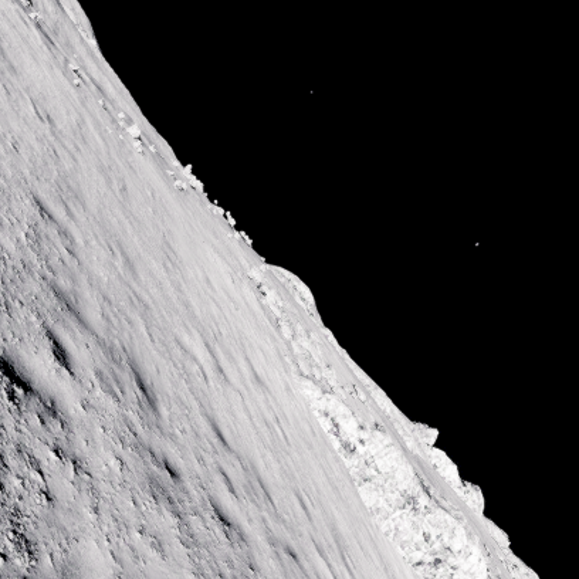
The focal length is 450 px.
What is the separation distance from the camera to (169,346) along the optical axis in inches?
362

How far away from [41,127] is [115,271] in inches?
164

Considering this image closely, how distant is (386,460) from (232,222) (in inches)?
623

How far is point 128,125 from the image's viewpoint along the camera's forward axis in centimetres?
2062

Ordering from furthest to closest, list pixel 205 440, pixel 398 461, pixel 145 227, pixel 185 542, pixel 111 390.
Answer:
pixel 398 461, pixel 145 227, pixel 205 440, pixel 111 390, pixel 185 542

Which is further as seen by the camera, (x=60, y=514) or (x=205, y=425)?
(x=205, y=425)

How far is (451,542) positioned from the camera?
732 inches

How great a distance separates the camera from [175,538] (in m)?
5.18

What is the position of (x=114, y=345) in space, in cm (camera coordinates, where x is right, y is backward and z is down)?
(-276, -676, 88)

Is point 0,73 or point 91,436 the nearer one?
point 91,436

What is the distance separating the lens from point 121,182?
13468mm

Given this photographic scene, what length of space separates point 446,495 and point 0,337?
3672cm

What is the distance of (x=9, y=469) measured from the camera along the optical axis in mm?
3396

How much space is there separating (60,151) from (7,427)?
839 cm

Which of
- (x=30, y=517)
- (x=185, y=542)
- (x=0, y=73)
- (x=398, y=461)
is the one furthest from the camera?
(x=398, y=461)

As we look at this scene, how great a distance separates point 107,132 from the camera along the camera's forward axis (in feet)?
51.6

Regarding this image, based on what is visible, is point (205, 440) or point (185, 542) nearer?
point (185, 542)

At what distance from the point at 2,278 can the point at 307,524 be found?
9.08 m

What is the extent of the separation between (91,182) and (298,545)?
969 centimetres

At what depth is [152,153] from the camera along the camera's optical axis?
21350 millimetres

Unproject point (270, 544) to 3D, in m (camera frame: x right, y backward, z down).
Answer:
(-0.39, -8.03, 4.59)

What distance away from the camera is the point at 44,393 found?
14.5ft

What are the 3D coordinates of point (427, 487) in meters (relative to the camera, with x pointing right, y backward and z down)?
(6.01, -21.01, 8.89)
